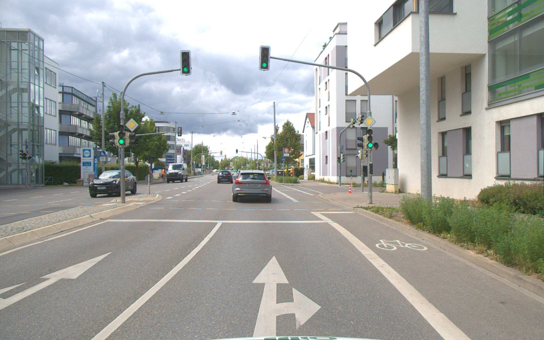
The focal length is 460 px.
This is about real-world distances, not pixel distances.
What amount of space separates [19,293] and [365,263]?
16.8ft

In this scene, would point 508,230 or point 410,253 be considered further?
point 410,253

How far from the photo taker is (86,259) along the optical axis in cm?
790

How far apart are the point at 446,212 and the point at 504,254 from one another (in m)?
3.50

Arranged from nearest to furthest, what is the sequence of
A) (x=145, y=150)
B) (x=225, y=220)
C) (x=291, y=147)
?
(x=225, y=220), (x=291, y=147), (x=145, y=150)

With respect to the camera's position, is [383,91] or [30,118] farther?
[30,118]

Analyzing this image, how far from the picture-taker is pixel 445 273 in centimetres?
695

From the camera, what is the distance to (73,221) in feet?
39.9

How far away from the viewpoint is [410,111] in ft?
95.1

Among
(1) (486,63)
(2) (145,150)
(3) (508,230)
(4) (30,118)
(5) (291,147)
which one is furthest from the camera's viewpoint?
(2) (145,150)

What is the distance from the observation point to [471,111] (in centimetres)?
2155

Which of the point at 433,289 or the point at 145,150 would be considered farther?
the point at 145,150

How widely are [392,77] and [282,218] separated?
43.8ft

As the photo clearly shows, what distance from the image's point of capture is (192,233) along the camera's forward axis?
11.2 m

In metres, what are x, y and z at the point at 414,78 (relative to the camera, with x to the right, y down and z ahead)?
(7.60, -4.67, 25.29)

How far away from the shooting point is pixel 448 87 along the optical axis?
23.8 metres

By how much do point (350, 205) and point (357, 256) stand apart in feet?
38.0

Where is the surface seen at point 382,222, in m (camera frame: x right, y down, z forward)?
(3.21, 1.59, 13.89)

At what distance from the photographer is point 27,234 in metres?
10.0

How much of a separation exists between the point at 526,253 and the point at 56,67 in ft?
215

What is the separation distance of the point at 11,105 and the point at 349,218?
40.0 metres

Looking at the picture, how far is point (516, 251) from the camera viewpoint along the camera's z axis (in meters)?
6.88

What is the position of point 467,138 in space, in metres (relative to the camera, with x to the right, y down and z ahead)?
(9.35, -1.35, 22.44)
